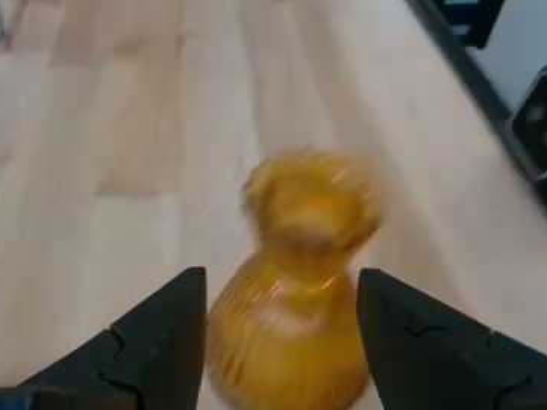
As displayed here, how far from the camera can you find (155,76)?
31.3 cm

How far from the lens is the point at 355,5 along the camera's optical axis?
0.386 metres

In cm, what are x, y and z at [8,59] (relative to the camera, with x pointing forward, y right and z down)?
(31.9, -18.0, -9.9)

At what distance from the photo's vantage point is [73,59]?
0.322 metres

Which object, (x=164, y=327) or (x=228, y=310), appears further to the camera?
(x=228, y=310)

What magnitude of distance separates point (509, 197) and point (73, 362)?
0.809ft

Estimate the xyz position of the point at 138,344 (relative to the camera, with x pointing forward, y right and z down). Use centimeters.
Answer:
(6.8, -1.9, 2.0)

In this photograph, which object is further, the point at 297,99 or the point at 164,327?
the point at 297,99

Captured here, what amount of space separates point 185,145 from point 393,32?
187mm

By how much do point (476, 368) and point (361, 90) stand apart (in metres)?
0.267

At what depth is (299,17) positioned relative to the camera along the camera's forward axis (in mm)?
370

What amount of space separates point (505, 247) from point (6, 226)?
0.238m

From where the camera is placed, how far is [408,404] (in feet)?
0.275

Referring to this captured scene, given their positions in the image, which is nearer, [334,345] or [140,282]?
[334,345]

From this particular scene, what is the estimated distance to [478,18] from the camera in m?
0.640

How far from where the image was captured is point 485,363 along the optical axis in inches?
2.60

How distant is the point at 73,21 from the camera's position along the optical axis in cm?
35.5

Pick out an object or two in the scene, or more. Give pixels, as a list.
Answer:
- squat ribbed amber glass holder (299, 289)
